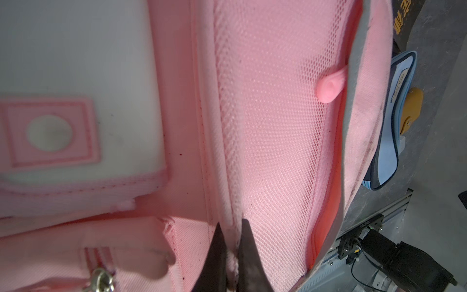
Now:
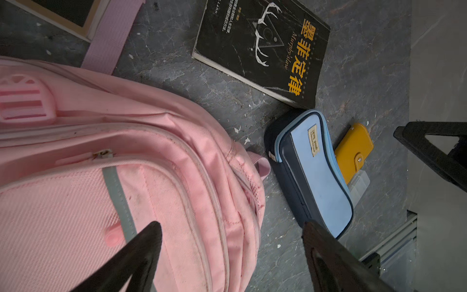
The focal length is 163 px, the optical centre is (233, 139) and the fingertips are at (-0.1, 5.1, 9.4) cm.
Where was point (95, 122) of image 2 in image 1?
out of view
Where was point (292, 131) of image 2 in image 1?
[397, 64]
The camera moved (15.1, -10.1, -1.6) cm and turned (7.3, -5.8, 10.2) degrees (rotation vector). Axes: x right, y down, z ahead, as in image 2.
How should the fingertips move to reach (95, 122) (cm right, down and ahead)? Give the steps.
Same point in image 1: out of view, so can't triangulate
Depth ≈ 15.5 cm
Right of the camera = (x − centre x) × depth / focal length = (95 − 233) × 15.5 / 163 = -13.1 cm
Down from the camera = (y − centre y) × depth / focal length = (122 − 139) × 15.5 / 163 = -1.6 cm
Offset = (right, down, depth) − fingertips = (-13.1, -1.6, 15.5) − (-0.1, 5.1, 9.4) = (-13.0, -6.7, 6.1) cm
Between the fingers? no
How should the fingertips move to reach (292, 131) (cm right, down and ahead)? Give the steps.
Same point in image 1: (397, 64)
Lens distortion: small
Corrected for the turn = (397, 64) rotated by (-7.3, 5.8, -10.2) degrees = (406, 51)
Parallax in x = 406 − 292 = 114 px
Pixels from centre = 406 − 233 = 173 px
Depth = (focal length × move right − pixels from centre × move ahead) / parallax = (163 × 15.1 − 173 × (-1.6)) / 114 = (2461.3 − (-276.8)) / 114 = 2738.1 / 114 = 24.0 cm
Right of the camera ≈ 8.8 cm
Down from the camera ≈ -1.0 cm
Offset = (right, down, depth) − fingertips = (8.8, -1.0, 24.0) − (-0.1, 5.1, 9.4) = (8.9, -6.1, 14.6) cm
Between the fingers? no
